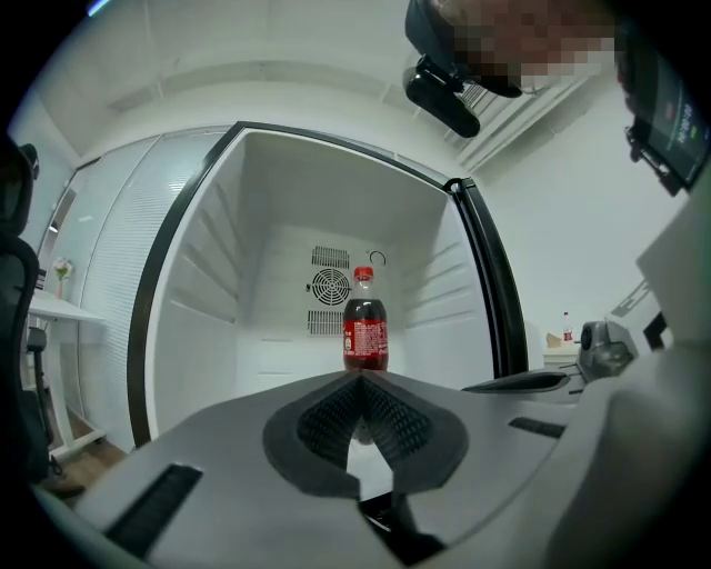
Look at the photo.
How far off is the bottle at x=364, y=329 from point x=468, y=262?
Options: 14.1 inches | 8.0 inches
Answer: 8.0 inches
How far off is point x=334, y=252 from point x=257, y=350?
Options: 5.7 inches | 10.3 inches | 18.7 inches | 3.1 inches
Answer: 10.3 inches
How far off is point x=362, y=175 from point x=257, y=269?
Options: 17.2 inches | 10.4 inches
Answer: 10.4 inches
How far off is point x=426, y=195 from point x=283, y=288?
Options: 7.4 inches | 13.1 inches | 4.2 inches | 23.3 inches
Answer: 13.1 inches
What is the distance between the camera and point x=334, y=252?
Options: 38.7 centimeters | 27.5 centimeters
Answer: 38.7 centimeters
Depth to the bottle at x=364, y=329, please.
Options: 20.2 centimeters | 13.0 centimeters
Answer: 20.2 centimeters
